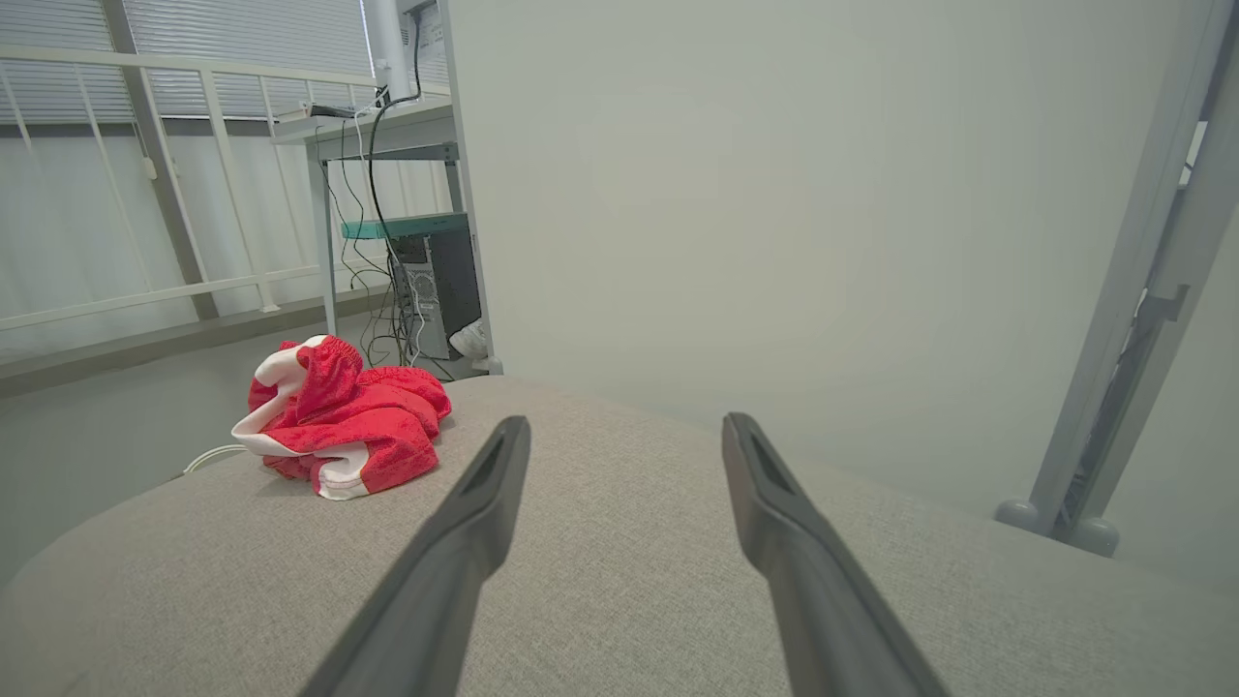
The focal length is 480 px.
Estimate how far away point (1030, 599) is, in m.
0.26
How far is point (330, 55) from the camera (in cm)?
203.0
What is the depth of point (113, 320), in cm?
166.8
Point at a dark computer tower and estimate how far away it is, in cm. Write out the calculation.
Pixel: (437, 272)
Edges: (428, 233), (446, 358)
Span in the image = √((446 − 428)² + (358 − 233)²) = 126 px
True span ≈ 38.2 cm
Distance = focal length × true span ÷ span in the image = 480 × 38.2 ÷ 126 = 145.5 cm
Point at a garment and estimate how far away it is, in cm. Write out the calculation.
Pixel: (337, 427)
Edges: (250, 387), (437, 457)
Span in the image = √((437 − 250)² + (457 − 387)²) = 200 px
True span ≈ 15.8 cm
Distance = focal length × true span ÷ span in the image = 480 × 15.8 ÷ 200 = 37.9 cm
